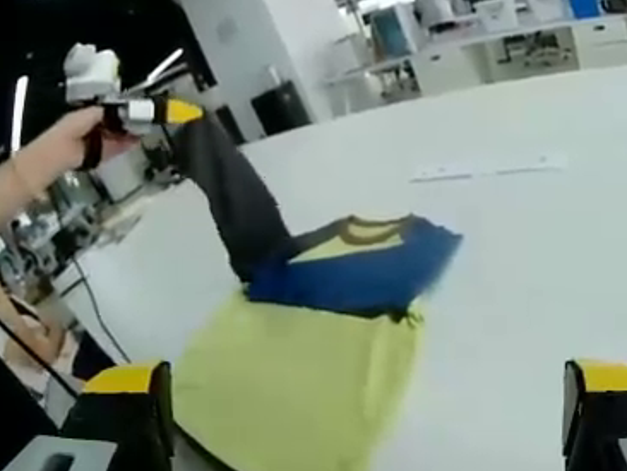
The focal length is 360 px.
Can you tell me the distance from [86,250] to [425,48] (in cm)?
248.0

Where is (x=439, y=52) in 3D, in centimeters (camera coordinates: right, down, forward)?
(84.2, -126.8, 216.9)

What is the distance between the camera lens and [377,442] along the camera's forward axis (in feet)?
0.949

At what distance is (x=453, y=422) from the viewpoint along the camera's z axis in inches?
10.69

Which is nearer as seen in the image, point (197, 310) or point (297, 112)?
point (197, 310)

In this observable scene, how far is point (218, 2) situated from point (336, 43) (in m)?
1.298

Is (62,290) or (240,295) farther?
(62,290)

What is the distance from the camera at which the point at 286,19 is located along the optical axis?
9.124 ft

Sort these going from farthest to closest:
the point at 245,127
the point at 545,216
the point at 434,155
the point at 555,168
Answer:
the point at 245,127, the point at 434,155, the point at 555,168, the point at 545,216

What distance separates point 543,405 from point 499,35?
239.6 centimetres

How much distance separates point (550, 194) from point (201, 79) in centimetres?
385.7

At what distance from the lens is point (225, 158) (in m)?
0.447

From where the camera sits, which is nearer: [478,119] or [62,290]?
[478,119]

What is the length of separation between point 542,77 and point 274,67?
2.574 metres

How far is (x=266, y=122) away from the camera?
306.5cm

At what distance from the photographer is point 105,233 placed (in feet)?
4.959

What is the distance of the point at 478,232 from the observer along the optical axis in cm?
46.7

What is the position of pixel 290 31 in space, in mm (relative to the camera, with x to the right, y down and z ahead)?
(-253, -1760, 2813)

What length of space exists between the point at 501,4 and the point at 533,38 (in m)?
2.660

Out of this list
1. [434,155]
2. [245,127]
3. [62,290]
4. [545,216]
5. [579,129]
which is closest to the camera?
[545,216]

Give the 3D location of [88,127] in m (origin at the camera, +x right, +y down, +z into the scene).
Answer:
(-0.276, -0.120, 0.362)

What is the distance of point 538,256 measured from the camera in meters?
0.372

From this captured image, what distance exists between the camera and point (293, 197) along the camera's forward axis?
893 millimetres
